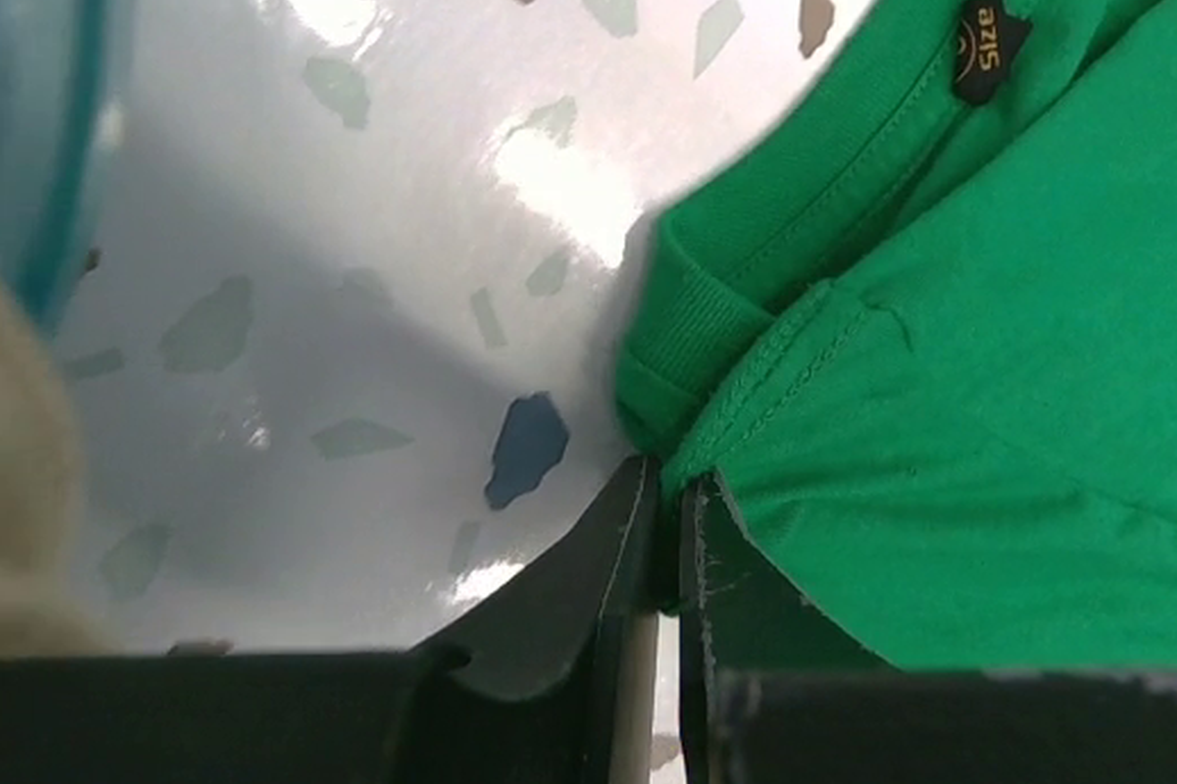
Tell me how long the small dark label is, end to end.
1.9cm.
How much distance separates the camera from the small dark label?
16.3cm.
